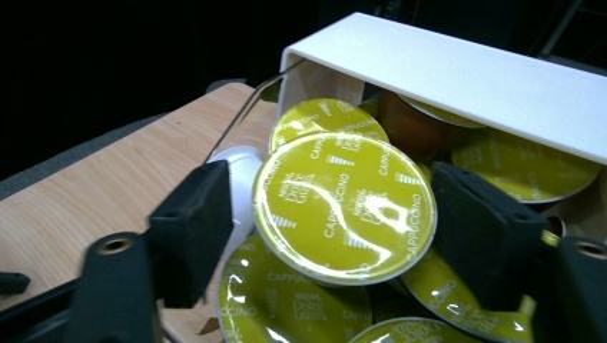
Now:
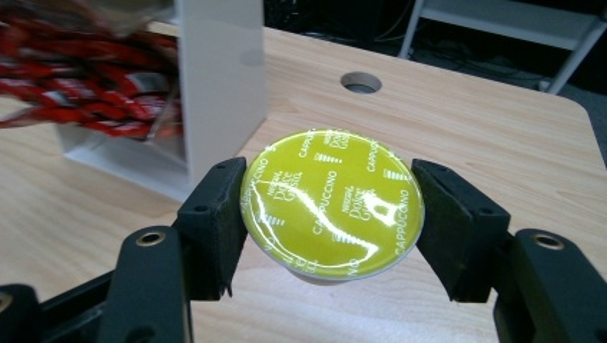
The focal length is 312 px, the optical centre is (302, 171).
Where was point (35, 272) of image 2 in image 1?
out of view
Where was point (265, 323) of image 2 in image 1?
out of view
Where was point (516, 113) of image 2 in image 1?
out of view
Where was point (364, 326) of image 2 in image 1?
out of view
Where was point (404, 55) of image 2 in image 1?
hidden
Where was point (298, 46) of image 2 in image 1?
hidden
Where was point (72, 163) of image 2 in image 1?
out of view
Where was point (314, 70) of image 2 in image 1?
hidden
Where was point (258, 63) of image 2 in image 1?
hidden
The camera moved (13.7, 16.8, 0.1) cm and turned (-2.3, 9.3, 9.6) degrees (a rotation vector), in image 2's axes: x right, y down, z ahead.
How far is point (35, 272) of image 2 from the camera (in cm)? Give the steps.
In image 1: out of view, so can't triangulate
Depth ~ 20.2 cm
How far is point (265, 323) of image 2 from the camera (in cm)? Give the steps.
In image 1: out of view, so can't triangulate
Depth ~ 18.7 cm
